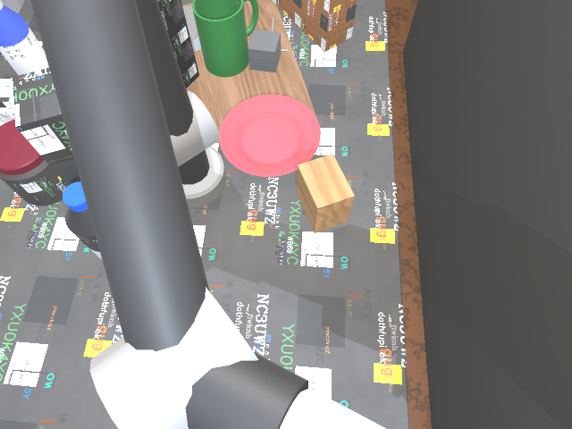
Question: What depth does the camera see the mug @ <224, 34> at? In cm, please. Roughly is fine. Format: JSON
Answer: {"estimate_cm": 64}

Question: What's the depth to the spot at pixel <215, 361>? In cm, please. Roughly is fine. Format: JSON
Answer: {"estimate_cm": 23}

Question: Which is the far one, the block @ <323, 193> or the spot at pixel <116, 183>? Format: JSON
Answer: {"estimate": "block @ <323, 193>"}

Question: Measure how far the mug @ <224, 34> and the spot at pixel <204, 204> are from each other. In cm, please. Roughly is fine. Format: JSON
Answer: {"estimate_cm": 25}

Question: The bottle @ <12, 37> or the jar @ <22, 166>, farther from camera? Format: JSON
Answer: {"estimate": "bottle"}

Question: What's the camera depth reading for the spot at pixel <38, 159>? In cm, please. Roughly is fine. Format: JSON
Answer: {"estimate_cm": 53}

